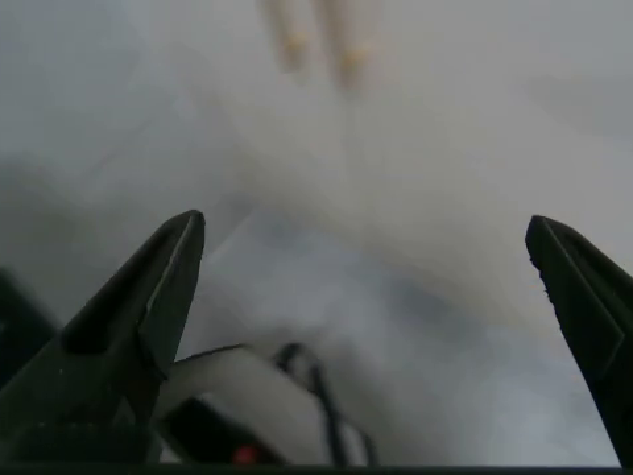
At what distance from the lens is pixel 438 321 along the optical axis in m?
0.970

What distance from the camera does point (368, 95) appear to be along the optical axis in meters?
0.544

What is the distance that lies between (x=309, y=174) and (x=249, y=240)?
42.1 centimetres

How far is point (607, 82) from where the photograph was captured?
13.37 inches

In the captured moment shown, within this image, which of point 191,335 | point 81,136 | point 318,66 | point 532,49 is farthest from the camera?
point 191,335

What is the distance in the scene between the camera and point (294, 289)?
1131 mm

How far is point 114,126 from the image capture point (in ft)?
2.691

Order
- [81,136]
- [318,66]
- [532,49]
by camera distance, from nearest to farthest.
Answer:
1. [532,49]
2. [318,66]
3. [81,136]

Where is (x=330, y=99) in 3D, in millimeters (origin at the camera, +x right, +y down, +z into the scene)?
(20, -193, 601)

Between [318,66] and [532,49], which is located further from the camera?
[318,66]

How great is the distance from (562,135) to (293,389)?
0.553 meters

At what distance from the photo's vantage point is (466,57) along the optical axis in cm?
40.8

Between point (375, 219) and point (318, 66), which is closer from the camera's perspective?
point (318, 66)

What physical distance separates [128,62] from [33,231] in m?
0.352

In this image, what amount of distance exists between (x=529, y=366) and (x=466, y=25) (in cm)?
72.8

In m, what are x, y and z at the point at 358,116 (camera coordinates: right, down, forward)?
(0.058, -0.167, 0.592)

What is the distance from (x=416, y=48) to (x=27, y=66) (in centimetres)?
61.2

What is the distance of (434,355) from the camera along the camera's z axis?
36.82 inches

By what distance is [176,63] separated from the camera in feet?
2.624

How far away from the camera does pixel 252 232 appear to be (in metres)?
1.189

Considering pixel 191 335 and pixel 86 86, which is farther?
pixel 191 335

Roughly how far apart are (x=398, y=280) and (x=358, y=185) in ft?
1.217

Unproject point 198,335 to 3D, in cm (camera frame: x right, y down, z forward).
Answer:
(-31.4, 26.4, 116.9)
